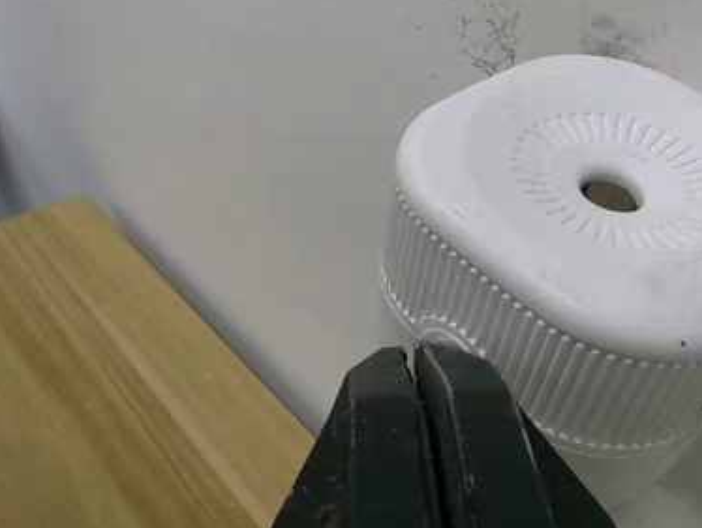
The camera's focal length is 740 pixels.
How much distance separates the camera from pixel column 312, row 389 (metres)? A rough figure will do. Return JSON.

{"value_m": 0.39}

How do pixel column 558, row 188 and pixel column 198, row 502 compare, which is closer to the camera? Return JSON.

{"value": "pixel column 558, row 188"}

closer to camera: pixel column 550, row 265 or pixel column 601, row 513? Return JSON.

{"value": "pixel column 601, row 513"}

